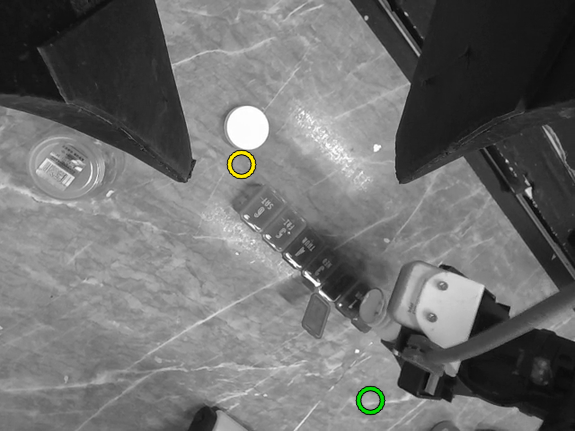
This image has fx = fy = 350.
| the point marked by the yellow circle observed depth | 33.5 cm. |
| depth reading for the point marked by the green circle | 45.8 cm. |
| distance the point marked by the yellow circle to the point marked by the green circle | 35.0 cm. |
